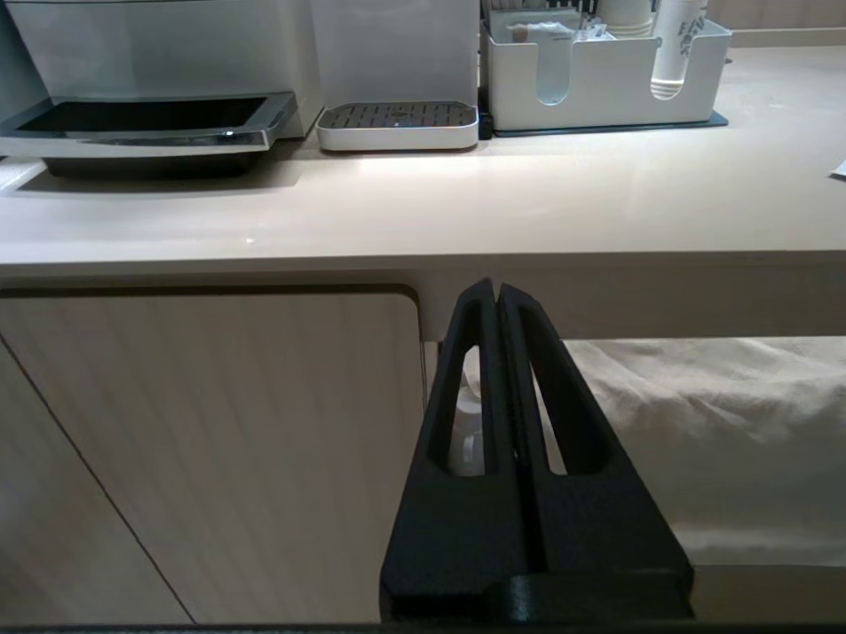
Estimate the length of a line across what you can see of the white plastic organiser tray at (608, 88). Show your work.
Real span: about 9.6 cm
Endpoints: (606, 40), (610, 125)
Span in pixels = sqrt((610 - 606)^2 + (125 - 40)^2) = 85 px
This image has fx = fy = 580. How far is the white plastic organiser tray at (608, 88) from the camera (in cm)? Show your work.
Depth = focal length * real span / span in pixels = 580 * 9.6 / 85 = 65.5 cm
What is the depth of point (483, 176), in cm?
61.4
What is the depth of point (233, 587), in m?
0.87
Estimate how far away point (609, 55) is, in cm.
66.0
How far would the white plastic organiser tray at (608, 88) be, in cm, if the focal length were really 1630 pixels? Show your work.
Depth = focal length * real span / span in pixels = 1630 * 9.6 / 85 = 184.1 cm
